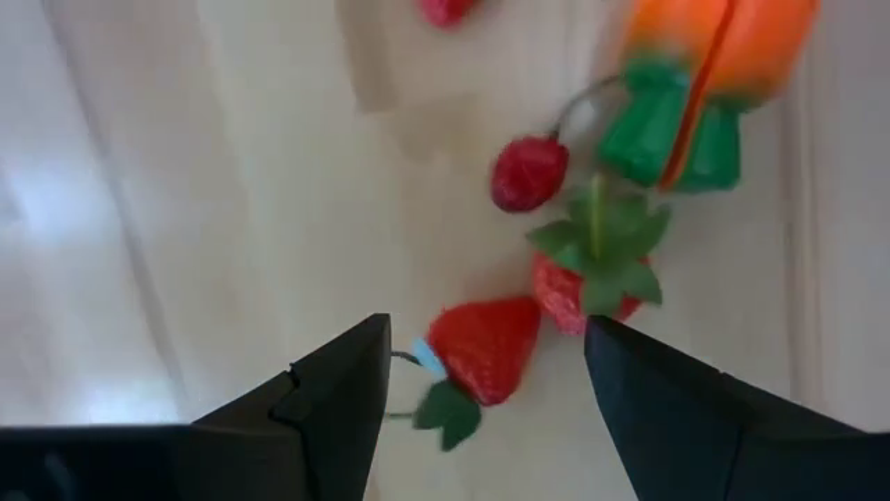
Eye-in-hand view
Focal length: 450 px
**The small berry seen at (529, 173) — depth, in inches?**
Maybe 5.2 in.

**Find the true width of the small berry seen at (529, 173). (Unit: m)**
Just about 0.022 m.

